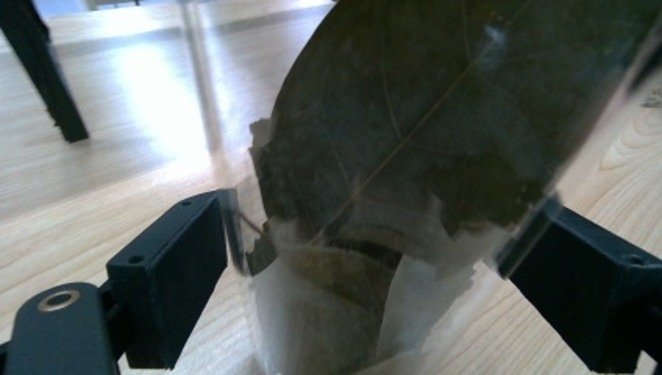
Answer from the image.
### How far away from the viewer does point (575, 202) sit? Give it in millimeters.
218

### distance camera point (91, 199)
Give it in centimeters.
19.9

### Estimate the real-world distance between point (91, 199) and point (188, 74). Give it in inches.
7.1

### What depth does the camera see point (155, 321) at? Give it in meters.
0.066

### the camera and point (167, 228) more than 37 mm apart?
Yes

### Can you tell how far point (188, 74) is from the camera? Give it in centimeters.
33.3

